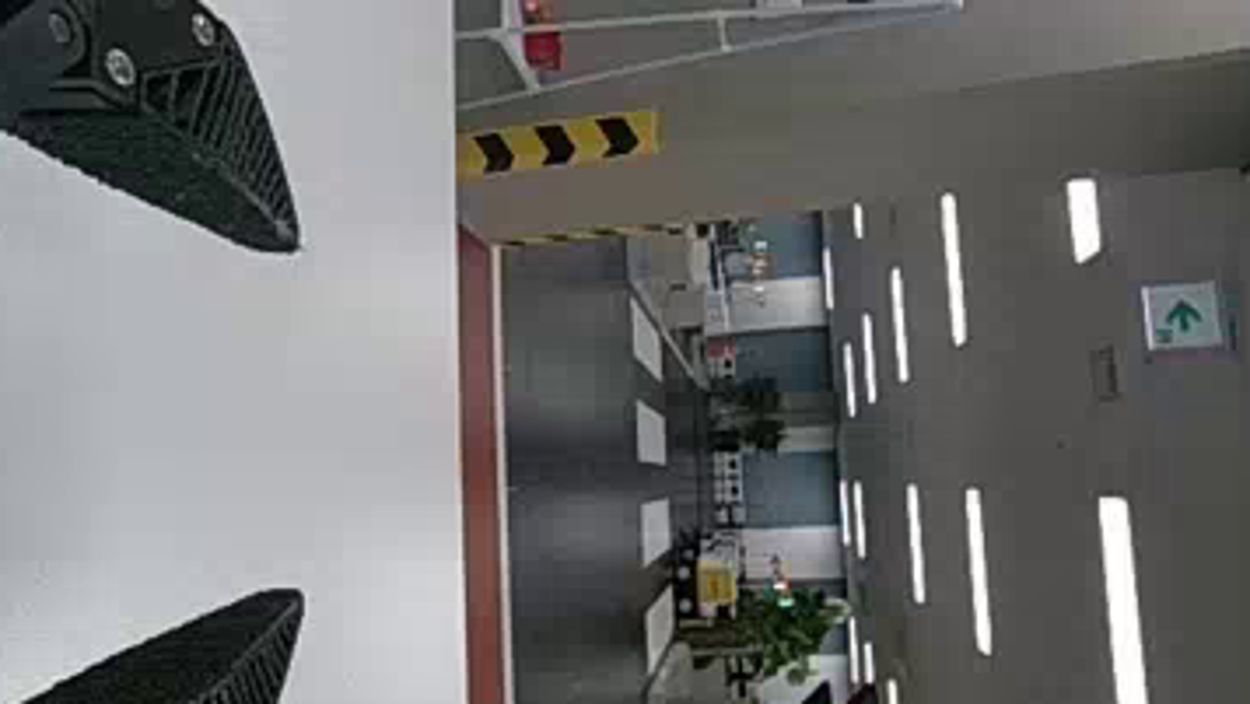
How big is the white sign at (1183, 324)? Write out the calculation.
Real size ≈ 22.2 cm
Edges: (1183, 285), (1183, 348)
Size in pixels = 348 - 285 = 63 px
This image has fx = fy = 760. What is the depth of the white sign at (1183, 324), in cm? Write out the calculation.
Distance = focal length · real size / size in pixels = 760 · 22.2 / 63 = 267.8 cm
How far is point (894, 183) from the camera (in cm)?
258.2
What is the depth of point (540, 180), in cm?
243.4
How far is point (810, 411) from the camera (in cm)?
1059.5
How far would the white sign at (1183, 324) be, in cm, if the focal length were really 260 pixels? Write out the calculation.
Distance = focal length · real size / size in pixels = 260 · 22.2 / 63 = 91.6 cm
